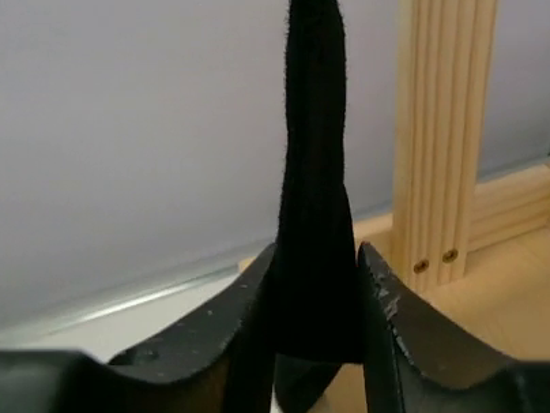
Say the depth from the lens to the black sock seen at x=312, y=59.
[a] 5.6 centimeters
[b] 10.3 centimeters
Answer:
[b]
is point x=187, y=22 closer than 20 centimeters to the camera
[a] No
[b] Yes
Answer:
[a]
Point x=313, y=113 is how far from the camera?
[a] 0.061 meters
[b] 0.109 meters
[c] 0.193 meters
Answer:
[b]
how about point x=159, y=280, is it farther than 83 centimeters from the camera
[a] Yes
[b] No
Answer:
[b]
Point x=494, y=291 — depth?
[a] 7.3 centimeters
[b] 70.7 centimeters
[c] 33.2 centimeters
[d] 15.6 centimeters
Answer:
[c]
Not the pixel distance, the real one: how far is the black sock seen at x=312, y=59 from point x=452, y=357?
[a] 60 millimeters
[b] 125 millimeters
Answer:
[a]
